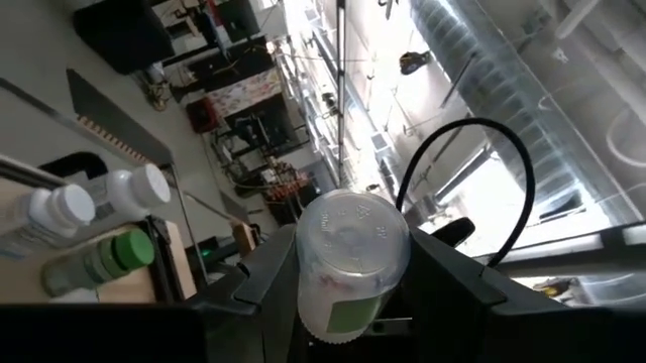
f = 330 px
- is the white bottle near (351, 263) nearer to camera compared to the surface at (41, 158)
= yep
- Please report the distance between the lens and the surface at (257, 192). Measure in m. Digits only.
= 5.75
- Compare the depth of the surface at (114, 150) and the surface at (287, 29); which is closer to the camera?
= surface at (114, 150)
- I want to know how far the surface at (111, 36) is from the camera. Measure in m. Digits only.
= 2.75
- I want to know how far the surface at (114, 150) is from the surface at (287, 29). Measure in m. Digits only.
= 3.89
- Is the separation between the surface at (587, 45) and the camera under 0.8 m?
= nope
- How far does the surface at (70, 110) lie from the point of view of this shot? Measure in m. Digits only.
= 2.11
